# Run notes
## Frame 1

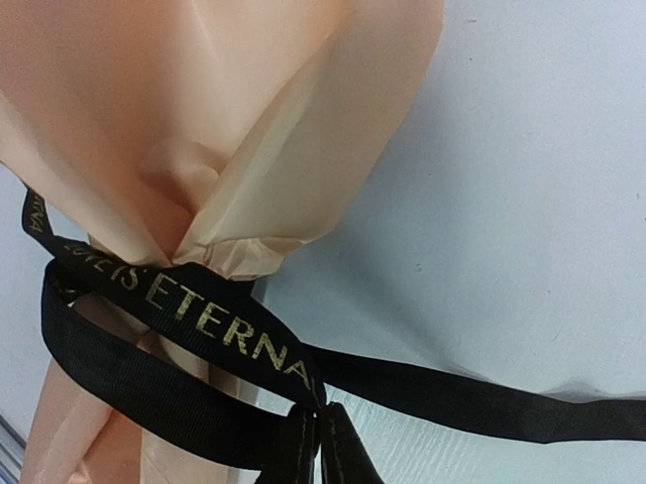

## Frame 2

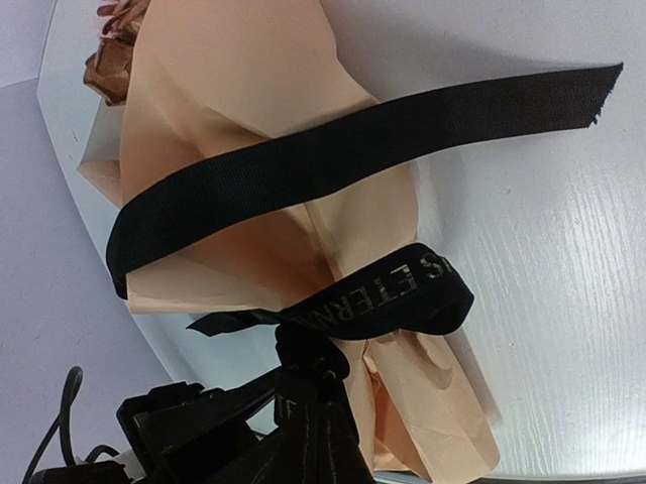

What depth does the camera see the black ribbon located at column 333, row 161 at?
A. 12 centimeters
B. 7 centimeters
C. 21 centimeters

A

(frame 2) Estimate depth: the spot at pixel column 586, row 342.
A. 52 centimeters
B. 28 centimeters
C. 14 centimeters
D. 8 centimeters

C

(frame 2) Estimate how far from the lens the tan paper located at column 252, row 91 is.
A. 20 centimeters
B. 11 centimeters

B

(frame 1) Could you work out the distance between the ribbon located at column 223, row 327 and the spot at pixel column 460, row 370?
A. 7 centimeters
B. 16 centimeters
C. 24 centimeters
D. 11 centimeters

D

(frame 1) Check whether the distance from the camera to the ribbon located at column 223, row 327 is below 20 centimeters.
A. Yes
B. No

A

